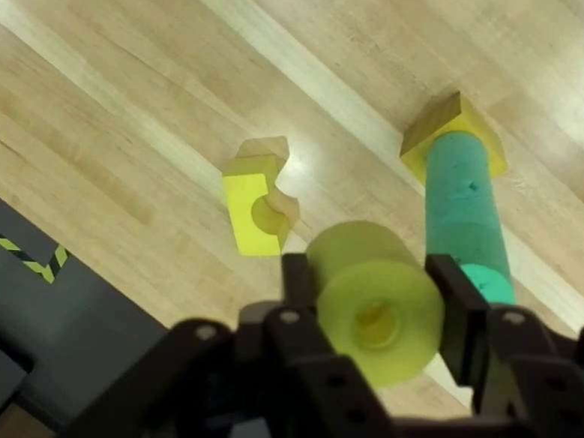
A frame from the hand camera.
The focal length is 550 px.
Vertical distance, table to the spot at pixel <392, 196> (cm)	0
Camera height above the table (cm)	41
